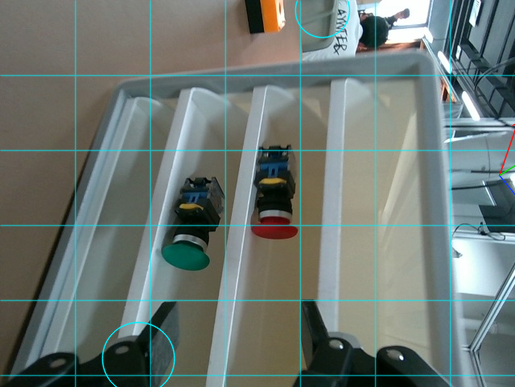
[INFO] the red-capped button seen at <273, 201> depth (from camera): 0.239 m
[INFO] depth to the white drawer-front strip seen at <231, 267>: 0.209 m
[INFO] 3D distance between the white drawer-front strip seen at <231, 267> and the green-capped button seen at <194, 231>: 0.050 m
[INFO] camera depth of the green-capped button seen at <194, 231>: 0.243 m
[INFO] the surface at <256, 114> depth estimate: 0.248 m
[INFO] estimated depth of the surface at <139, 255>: 0.227 m
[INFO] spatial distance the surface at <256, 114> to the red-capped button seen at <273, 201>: 0.070 m
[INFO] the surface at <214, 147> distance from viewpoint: 0.288 m
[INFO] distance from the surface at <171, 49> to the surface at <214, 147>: 0.188 m
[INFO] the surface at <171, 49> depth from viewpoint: 0.391 m
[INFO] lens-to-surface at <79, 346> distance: 0.237 m
